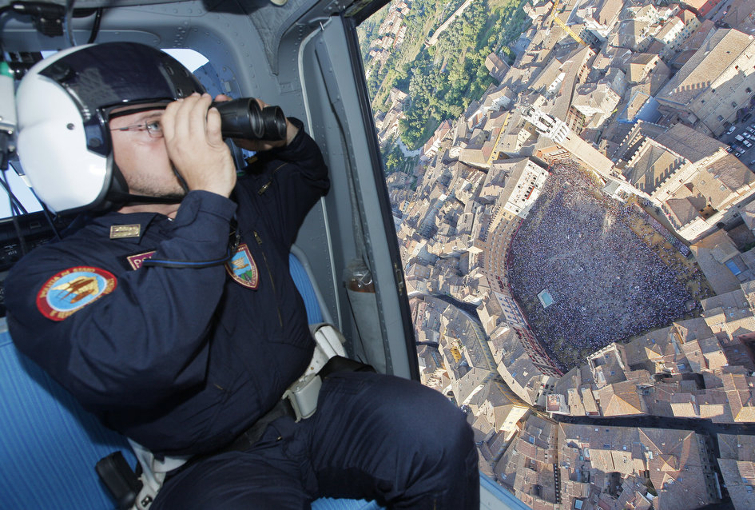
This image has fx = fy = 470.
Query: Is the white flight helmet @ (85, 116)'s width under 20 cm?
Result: Nope
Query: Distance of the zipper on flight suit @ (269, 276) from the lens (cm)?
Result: 90.0 cm
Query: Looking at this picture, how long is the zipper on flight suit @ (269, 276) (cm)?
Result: 19.3 cm
